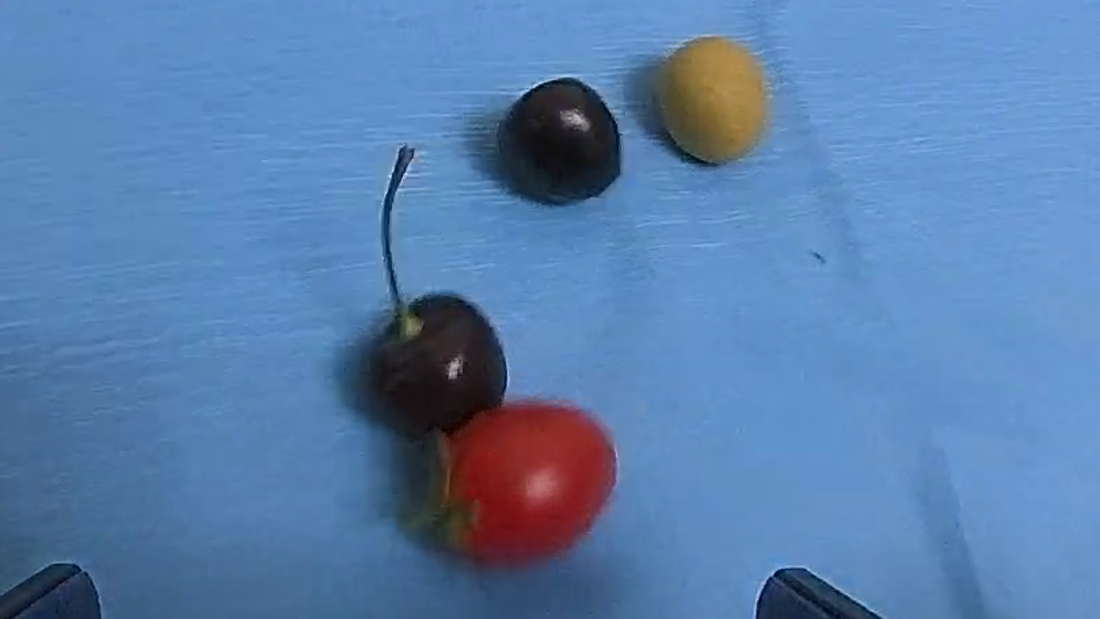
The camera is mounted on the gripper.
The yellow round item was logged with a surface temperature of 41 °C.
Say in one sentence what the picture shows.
The picture shows a few small round fruits in dark, red and yellow colours on a blue surface, seen from above a gripper.
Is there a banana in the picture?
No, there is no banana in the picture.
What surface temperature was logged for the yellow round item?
Its logged surface temperature was 41 °C.
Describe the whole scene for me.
Four small, round, fruit-like items lie on a blue surface: two dark ones, a red one that looks like a small tomato, and a yellow one. One of the dark ones has a long stem and touches the red one. The dark tips of a gripper show at the bottom corners.
Compared to 4 cm, is the dark grape at pixel (562, 140) wider?
No.
